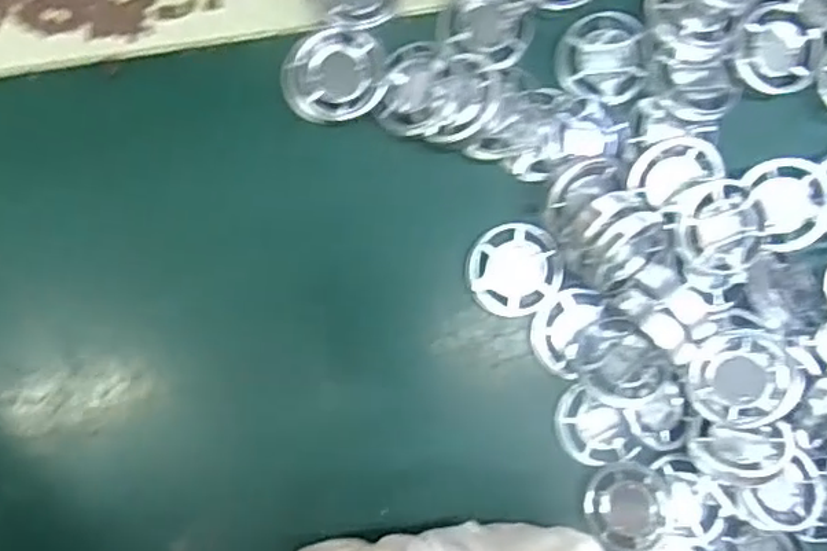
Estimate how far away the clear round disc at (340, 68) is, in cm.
34.5
